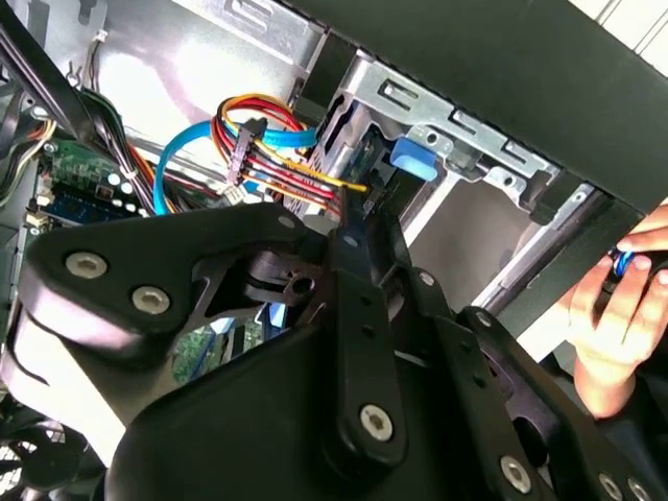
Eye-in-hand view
Taking depth into account, what's the distance between the spot at pixel <300, 157> and the spot at pixel <519, 65>? 12.3cm
nearer the camera? the spot at pixel <300, 157> or the spot at pixel <147, 301> the spot at pixel <147, 301>
Relative to the camera, is the spot at pixel <420, 355> farther off than the spot at pixel <20, 74>? nope
Estimate the distance between the camera and the spot at pixel <598, 302>. 37.2cm
Tell me the distance between the spot at pixel <206, 365> and the spot at pixel <20, 74>. 28.1cm
Am I right that the spot at pixel <519, 65> is closer to the camera than the spot at pixel <206, 365>, or not? yep
How far is the spot at pixel <598, 302> located from the spot at pixel <420, 355>? 35.2cm
